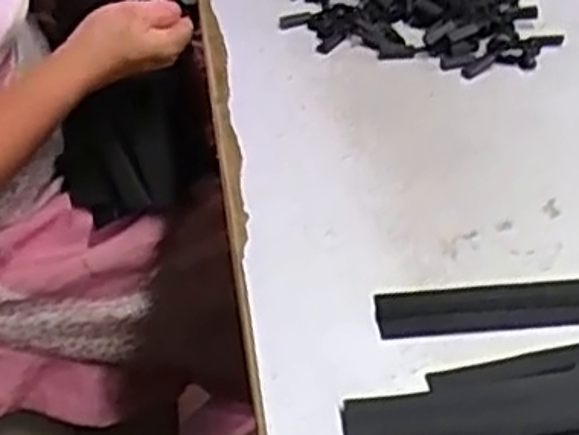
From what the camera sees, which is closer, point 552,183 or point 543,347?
point 543,347

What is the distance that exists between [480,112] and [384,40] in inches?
3.90

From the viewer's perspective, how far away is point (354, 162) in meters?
0.564

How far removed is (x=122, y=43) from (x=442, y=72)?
0.729 feet

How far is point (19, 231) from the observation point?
2.326 ft

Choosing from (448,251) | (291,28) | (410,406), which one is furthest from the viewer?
(291,28)

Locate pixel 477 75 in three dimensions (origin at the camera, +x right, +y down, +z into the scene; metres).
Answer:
(0.122, -0.092, 0.626)

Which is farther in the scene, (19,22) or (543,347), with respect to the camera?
(19,22)

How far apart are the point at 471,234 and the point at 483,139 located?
0.274 feet

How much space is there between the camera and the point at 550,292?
0.470m

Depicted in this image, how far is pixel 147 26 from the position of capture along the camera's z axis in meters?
0.696

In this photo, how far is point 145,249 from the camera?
2.346 feet

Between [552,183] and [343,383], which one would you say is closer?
[343,383]

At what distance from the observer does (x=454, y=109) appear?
59.8cm

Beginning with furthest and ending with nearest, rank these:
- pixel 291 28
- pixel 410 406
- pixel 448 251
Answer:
pixel 291 28 > pixel 448 251 > pixel 410 406

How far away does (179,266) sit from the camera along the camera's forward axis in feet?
2.396

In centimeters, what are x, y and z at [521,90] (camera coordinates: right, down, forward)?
(14.6, -7.9, 60.6)

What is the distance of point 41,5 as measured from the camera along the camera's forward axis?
2.603 ft

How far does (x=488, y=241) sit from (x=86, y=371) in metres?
0.376

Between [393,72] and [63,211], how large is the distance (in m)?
0.267

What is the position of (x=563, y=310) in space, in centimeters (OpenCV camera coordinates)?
(13.0, 4.4, 45.8)

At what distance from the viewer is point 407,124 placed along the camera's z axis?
0.586m

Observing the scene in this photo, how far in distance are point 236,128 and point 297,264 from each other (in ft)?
0.423
